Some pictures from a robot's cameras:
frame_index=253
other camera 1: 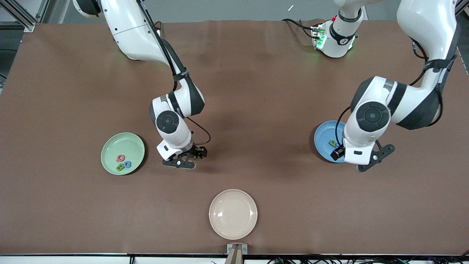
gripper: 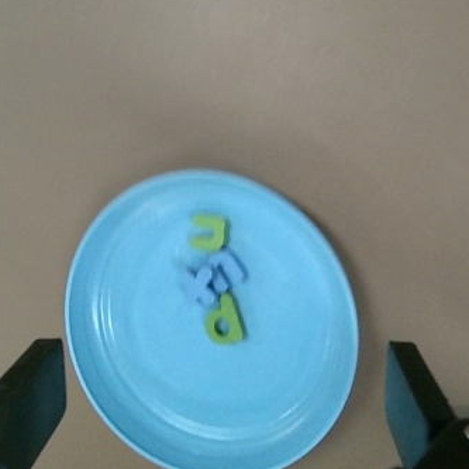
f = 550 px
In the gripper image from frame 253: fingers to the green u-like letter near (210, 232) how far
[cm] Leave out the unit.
20.2
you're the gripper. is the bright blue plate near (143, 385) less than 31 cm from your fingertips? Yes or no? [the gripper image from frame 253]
Yes.
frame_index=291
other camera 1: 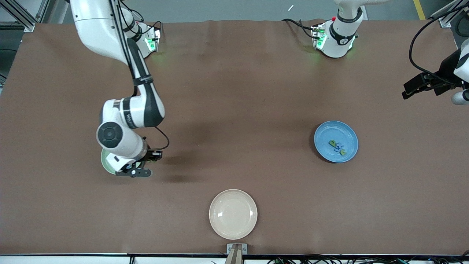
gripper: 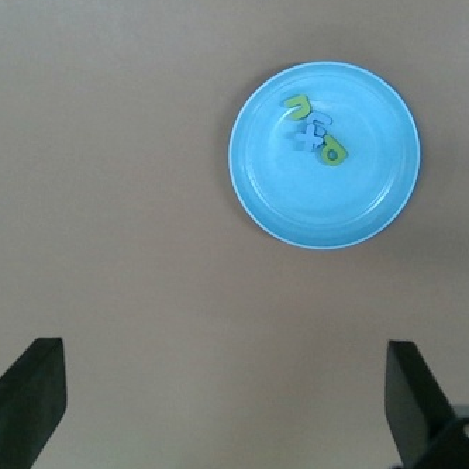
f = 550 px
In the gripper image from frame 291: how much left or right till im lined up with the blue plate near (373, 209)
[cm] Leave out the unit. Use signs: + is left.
-13.4
